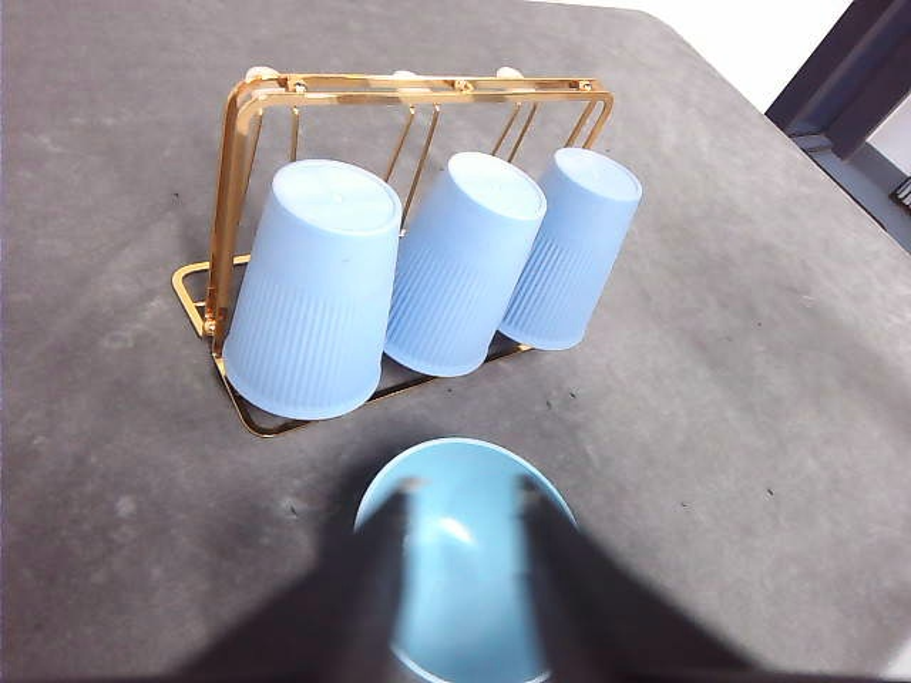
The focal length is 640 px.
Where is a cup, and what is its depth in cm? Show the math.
Location: (308, 327)
Edges: (286, 415), (357, 167)
Apparent size = sqrt((357 - 286)^2 + (415 - 167)^2) = 258 px
Physical size: about 12.4 cm
Distance from the camera = focal length * physical size / apparent size = 640 * 12.4 / 258 = 30.8 cm
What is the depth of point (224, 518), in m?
0.327
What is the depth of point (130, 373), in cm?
35.4
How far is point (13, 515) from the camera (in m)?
0.294
